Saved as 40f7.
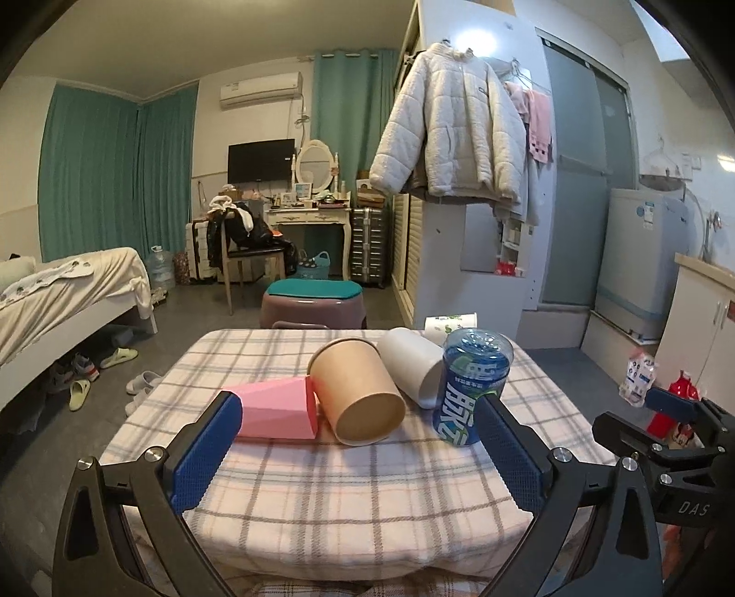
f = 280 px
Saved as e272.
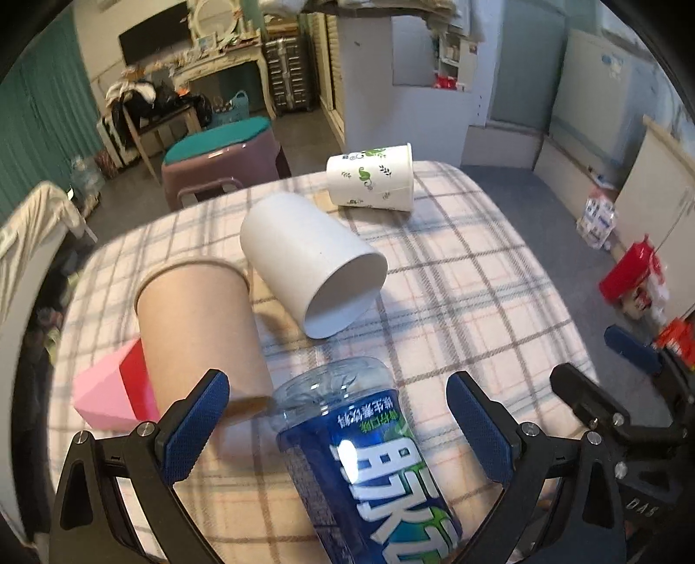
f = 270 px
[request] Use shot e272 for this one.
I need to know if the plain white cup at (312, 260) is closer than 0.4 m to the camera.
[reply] Yes.
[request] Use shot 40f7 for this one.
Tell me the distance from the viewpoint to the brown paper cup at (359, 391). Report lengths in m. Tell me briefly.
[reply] Roughly 0.245 m.
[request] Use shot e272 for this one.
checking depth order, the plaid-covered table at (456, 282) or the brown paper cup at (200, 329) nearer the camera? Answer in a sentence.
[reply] That would be the brown paper cup.
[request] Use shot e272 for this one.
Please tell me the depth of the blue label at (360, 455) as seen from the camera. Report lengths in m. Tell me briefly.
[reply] 0.096 m, roughly.
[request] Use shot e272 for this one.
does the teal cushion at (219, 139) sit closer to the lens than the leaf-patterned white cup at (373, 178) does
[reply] No.
